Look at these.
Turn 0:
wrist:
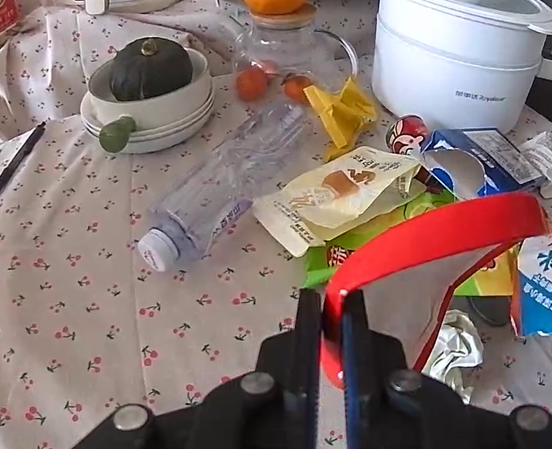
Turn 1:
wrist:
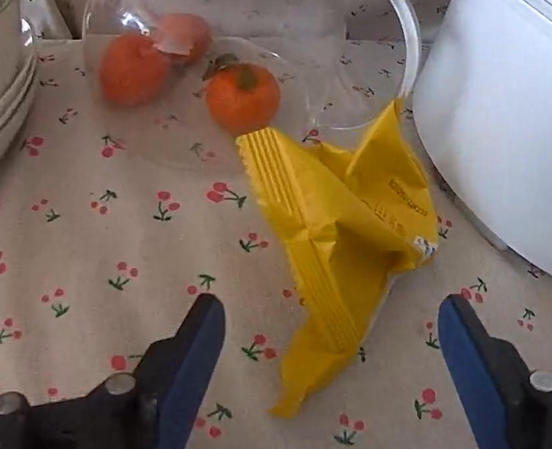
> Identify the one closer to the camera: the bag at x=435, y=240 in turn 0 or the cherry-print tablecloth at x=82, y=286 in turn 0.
bag
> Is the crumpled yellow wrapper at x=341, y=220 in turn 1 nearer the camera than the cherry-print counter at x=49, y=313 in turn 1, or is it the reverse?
crumpled yellow wrapper
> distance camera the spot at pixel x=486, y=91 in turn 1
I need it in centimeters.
16.0
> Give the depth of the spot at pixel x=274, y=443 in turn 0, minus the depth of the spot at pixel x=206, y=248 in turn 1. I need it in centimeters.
-9.7
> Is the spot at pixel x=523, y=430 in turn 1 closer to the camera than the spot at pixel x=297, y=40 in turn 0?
yes
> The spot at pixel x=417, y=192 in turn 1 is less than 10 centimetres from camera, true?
no
